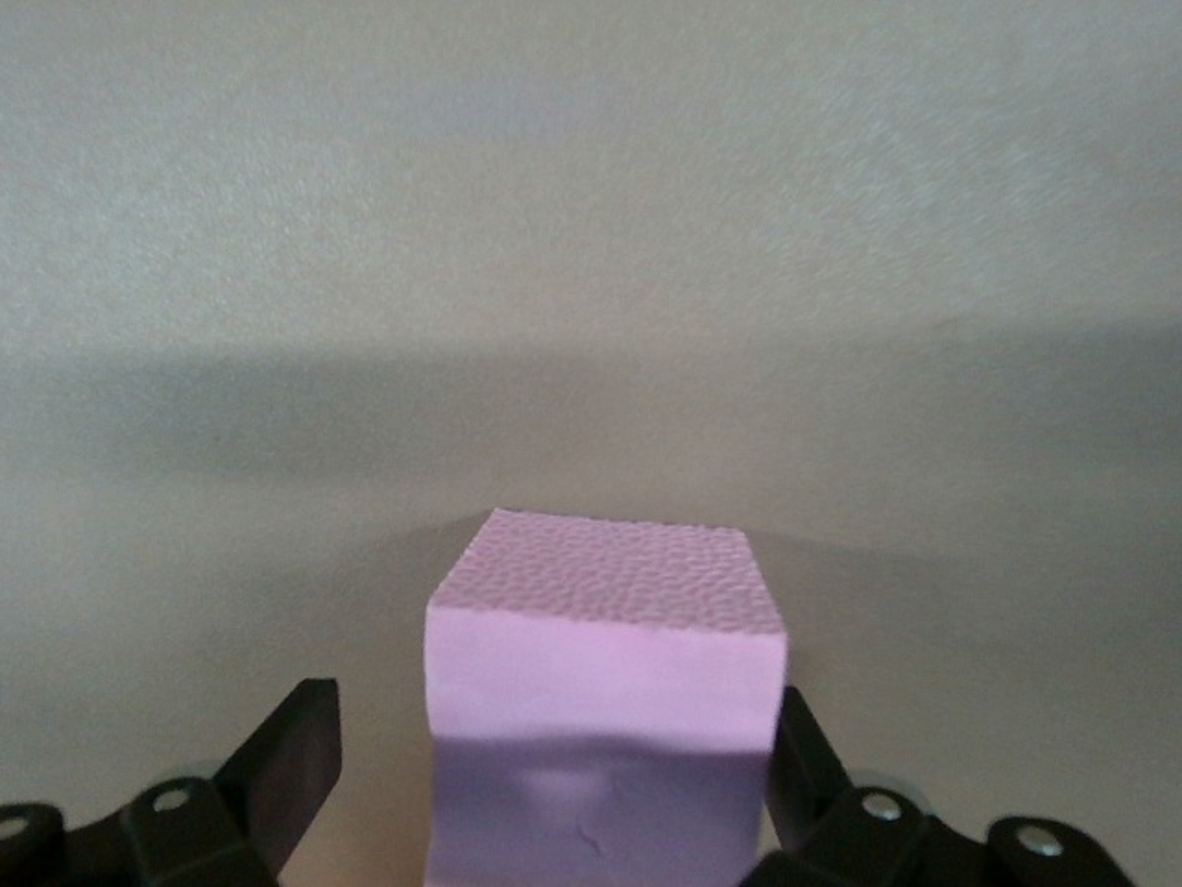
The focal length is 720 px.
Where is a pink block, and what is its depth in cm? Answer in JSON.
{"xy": [610, 655], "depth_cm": 12.1}
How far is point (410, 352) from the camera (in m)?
0.165
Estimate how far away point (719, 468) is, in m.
0.165
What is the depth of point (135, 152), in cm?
16.1
